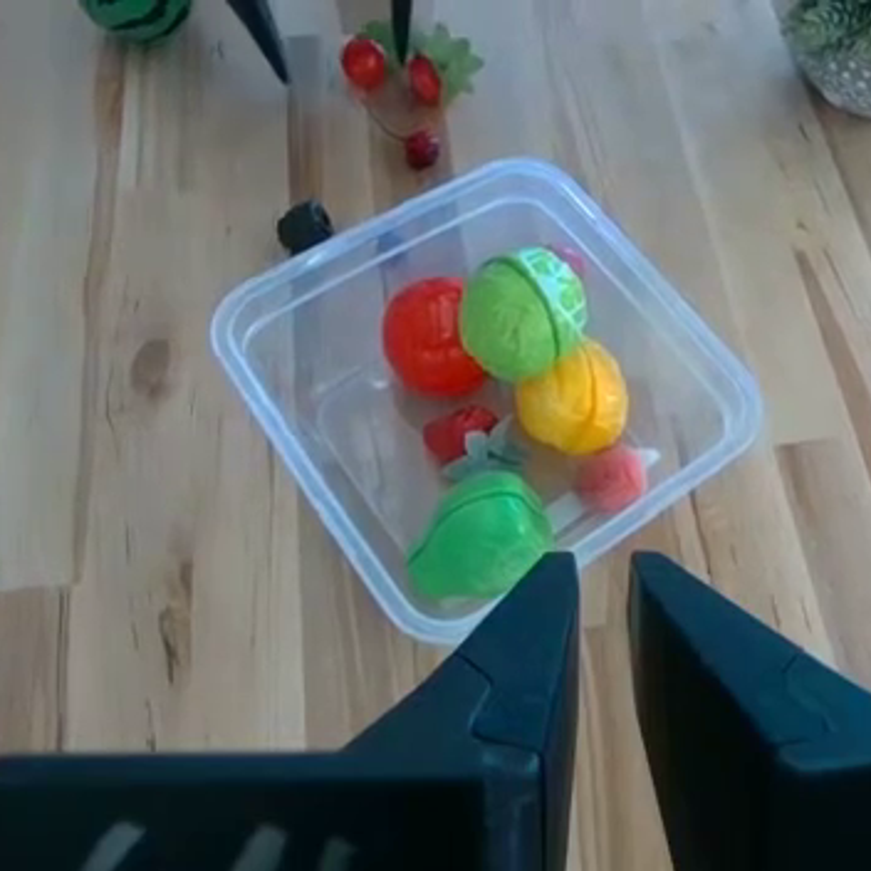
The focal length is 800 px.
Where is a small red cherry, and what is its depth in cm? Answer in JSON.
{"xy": [360, 53], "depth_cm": 45.2}
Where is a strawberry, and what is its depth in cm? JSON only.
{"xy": [449, 431], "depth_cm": 35.0}
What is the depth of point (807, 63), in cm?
47.6
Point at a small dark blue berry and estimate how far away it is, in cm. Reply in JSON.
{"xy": [305, 226], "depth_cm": 40.2}
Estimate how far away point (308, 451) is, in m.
0.36
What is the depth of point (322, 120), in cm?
44.1
